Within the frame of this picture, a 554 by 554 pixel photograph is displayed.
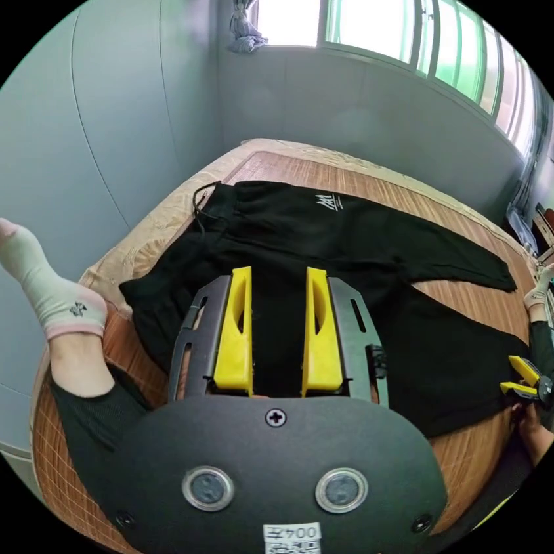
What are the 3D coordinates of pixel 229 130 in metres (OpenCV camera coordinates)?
(-0.466, -1.428, 1.431)

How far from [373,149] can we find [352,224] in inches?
55.68

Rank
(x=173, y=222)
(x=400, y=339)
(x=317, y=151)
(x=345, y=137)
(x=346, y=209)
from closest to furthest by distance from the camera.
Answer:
(x=400, y=339) < (x=173, y=222) < (x=346, y=209) < (x=317, y=151) < (x=345, y=137)

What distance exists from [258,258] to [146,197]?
1156 millimetres

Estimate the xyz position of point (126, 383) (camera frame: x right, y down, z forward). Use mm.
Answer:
(-210, 149, 179)

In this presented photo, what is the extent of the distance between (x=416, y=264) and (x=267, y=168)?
1.805 feet

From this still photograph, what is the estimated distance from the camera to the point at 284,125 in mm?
1303

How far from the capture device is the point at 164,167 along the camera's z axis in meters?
1.001

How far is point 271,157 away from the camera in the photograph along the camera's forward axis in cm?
63.2

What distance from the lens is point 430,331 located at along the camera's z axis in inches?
10.69

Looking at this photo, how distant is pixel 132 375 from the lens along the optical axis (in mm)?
192

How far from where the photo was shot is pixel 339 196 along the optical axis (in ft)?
1.658

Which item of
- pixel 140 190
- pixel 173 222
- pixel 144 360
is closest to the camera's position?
pixel 144 360

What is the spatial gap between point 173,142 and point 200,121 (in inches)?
14.35

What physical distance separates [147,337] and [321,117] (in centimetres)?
178.7

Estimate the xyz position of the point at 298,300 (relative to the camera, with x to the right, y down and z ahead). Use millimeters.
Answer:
(33, 37, 282)

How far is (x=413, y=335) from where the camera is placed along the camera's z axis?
0.268 meters

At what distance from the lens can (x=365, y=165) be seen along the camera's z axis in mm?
709

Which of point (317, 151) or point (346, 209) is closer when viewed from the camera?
point (346, 209)

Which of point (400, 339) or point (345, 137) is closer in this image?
point (400, 339)

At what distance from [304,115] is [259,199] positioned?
4.610 ft

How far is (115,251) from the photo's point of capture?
30.5cm

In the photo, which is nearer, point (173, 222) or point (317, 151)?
point (173, 222)
